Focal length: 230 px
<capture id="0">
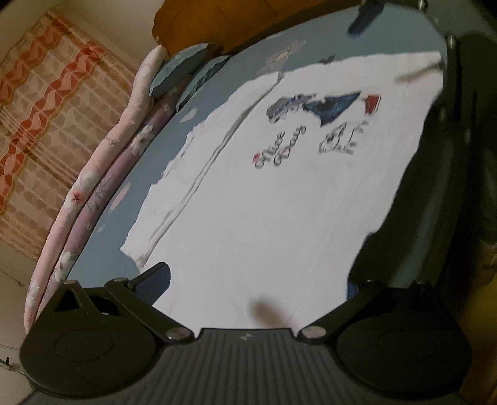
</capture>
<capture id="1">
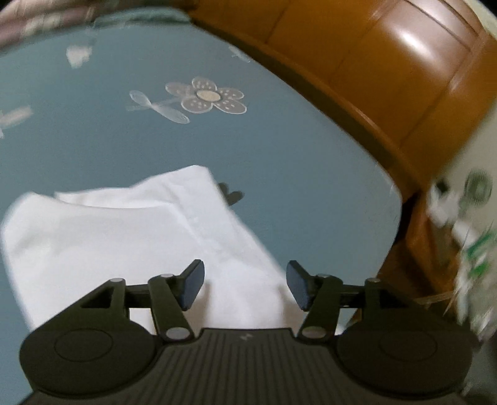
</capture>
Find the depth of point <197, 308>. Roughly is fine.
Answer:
7 inches.
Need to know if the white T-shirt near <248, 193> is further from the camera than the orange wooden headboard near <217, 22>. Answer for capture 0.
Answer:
Nope.
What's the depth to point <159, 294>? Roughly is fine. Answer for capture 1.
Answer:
3 inches.
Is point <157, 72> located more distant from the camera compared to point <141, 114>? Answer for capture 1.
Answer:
Yep.
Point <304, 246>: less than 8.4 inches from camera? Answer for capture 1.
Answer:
Nope.
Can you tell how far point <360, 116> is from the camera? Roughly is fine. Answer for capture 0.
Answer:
8 inches.
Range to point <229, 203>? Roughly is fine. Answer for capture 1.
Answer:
11 inches.
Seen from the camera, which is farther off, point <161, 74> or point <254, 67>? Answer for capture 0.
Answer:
Point <161, 74>.
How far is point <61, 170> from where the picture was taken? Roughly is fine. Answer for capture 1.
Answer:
8 inches.
